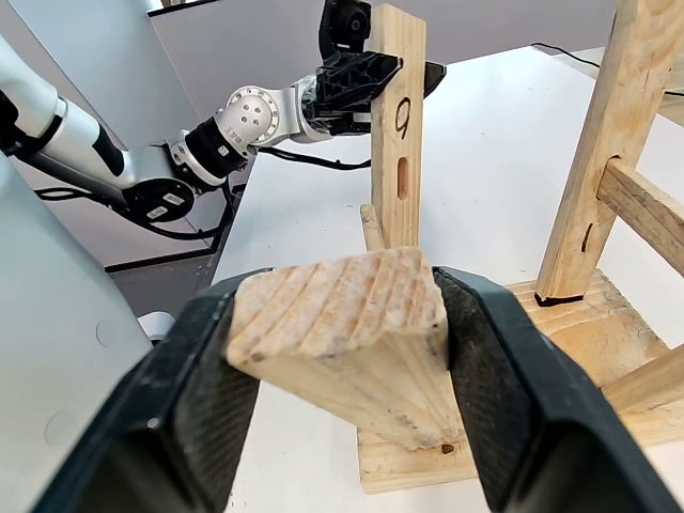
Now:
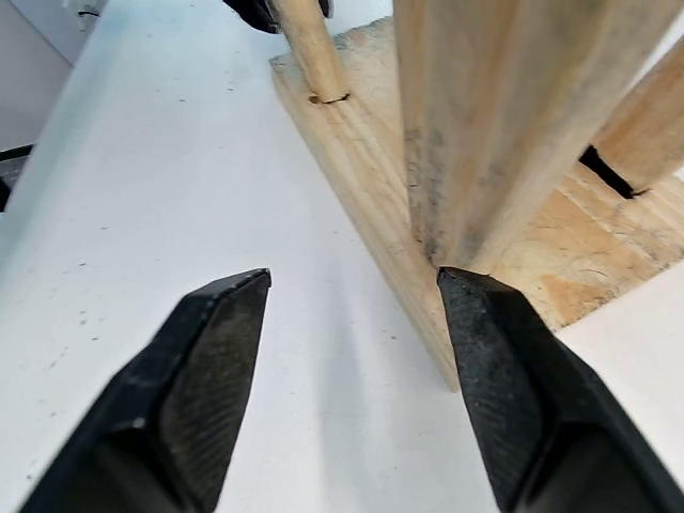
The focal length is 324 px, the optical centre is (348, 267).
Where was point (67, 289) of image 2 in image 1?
hidden
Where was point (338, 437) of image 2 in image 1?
out of view
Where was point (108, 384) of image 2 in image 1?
on the gripper
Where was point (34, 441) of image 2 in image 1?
out of view
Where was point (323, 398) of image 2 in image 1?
out of view
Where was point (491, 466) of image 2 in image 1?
on the gripper
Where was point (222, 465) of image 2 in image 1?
on the gripper
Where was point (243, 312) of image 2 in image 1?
on the gripper
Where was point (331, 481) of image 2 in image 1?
out of view
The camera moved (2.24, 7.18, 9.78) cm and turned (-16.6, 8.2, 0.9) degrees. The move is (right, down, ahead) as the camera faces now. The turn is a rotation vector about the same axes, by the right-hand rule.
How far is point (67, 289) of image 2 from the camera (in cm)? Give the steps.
In image 1: hidden, so can't triangulate
Depth by eye: about 17.8 cm
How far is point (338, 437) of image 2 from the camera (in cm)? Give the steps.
In image 1: out of view, so can't triangulate
Depth by eye: about 13.1 cm
